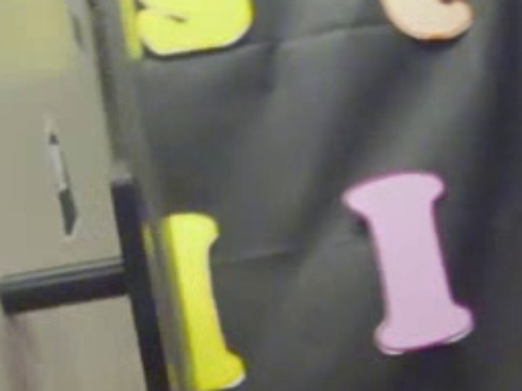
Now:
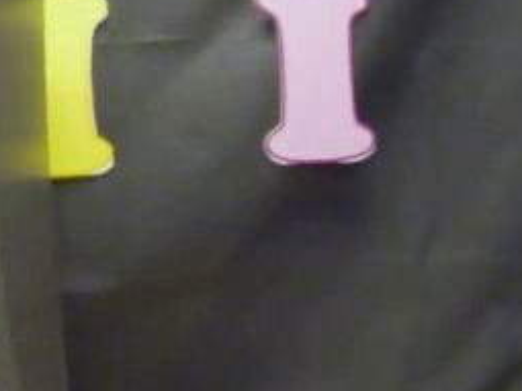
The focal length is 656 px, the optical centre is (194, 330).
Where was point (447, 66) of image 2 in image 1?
[521, 227]
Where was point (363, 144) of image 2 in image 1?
[462, 322]
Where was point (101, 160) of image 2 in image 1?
[234, 373]
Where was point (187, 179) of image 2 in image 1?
[311, 380]
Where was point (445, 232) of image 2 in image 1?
out of view
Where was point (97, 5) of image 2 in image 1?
[207, 225]
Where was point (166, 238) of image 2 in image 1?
out of view
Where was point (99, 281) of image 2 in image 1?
out of view
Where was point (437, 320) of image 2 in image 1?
out of view
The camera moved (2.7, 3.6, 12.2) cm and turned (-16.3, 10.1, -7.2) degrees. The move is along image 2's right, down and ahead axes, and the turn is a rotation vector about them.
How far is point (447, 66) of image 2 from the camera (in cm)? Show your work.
Match in image 1: (521, 227)
Lens distortion: too large to triangulate
Depth by eye: about 89.3 cm
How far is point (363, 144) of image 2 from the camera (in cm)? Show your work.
Match in image 1: (462, 322)
Lens distortion: too large to triangulate
Depth by eye: about 86.2 cm
